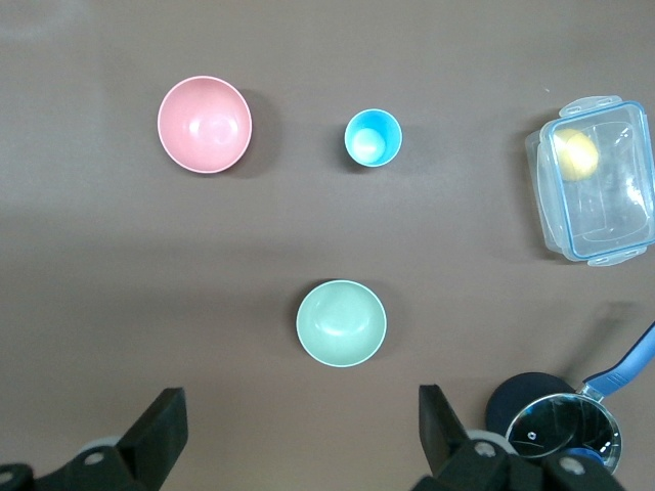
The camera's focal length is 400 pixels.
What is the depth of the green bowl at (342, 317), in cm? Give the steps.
Actual size ≈ 14.0 cm
Edges: (297, 323), (386, 323)
Size in pixels = 386 - 297 = 89 px
Depth = focal length × actual size / size in pixels = 400 × 14.0 / 89 = 62.9 cm
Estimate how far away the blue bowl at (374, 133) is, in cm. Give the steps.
Actual size ≈ 8.4 cm
Edges: (373, 108), (373, 166)
Size in pixels = 166 - 108 = 58 px
Depth = focal length × actual size / size in pixels = 400 × 8.4 / 58 = 57.9 cm
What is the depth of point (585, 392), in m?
0.589
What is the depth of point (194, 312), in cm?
64.9
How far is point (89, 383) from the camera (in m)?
0.666
